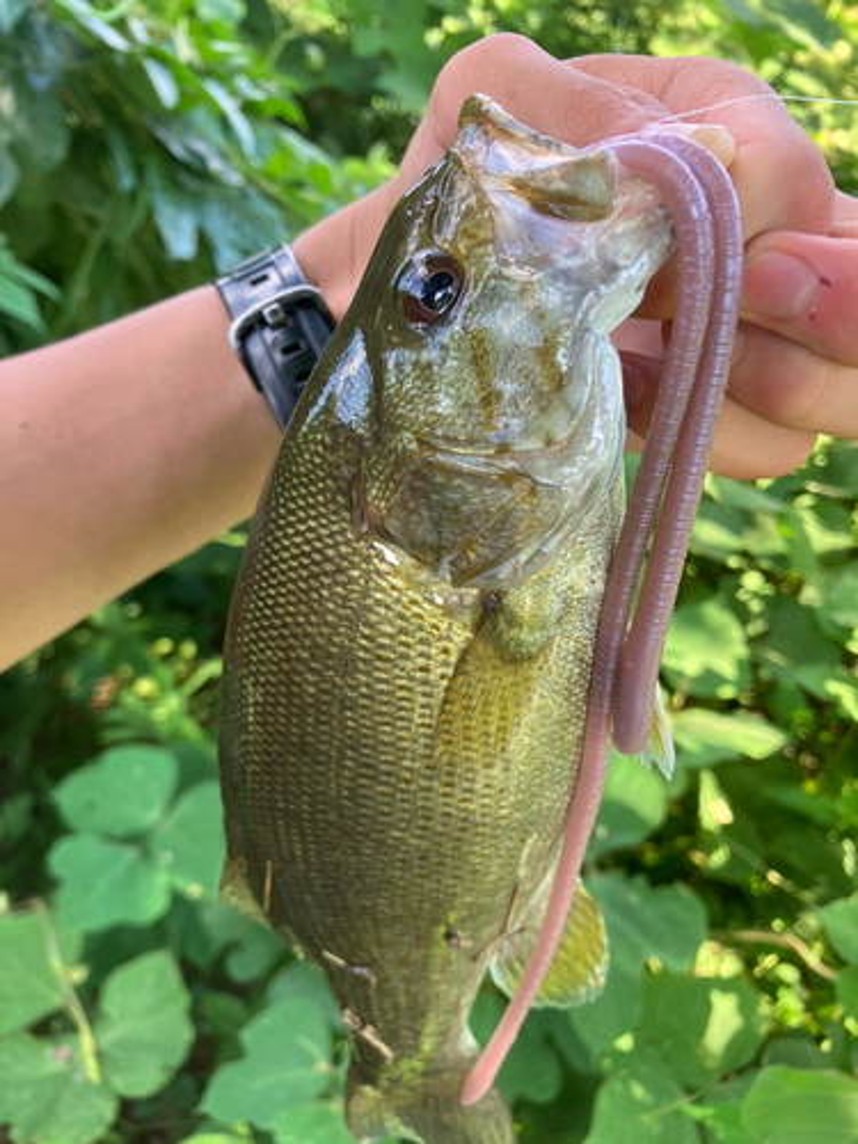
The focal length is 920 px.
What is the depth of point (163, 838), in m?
0.34
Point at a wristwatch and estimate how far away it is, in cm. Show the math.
Position in the image: (275, 326)
Endpoints: (261, 255), (287, 424)
Size in pixels = √((287 - 261)² + (424 - 255)²) = 171 px
Actual size ≈ 4.9 cm
Distance from the camera = focal length × actual size / size in pixels = 920 × 4.9 / 171 = 26.4 cm
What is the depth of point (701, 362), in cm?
15.5
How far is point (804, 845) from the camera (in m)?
0.36
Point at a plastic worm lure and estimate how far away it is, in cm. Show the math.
Position in the image: (648, 513)
Endpoints: (470, 1103), (717, 163)
Size in pixels = √((717 - 470)² + (1103 - 163)²) = 972 px
Actual size ≈ 16.8 cm
Distance from the camera = focal length × actual size / size in pixels = 920 × 16.8 / 972 = 15.9 cm
